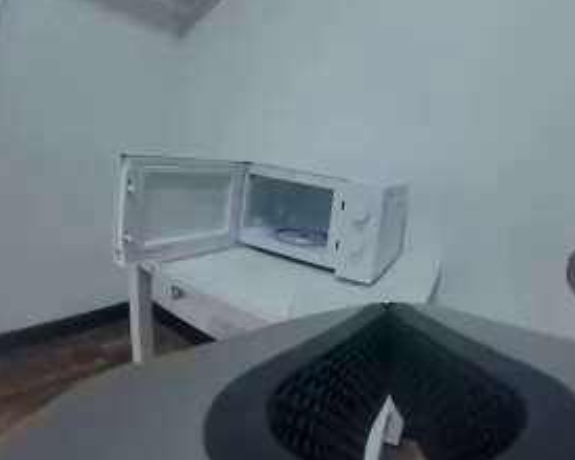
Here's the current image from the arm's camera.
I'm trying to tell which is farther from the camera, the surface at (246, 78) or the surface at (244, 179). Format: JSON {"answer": "surface at (246, 78)"}
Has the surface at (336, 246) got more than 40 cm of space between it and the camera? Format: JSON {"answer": true}
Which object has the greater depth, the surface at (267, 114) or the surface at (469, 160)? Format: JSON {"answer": "surface at (267, 114)"}
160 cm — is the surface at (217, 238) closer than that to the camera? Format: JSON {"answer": true}
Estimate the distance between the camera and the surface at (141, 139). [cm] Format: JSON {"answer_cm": 162}
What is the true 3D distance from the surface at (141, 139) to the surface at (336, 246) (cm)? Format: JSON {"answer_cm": 130}
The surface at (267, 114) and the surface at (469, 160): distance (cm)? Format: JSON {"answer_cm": 82}
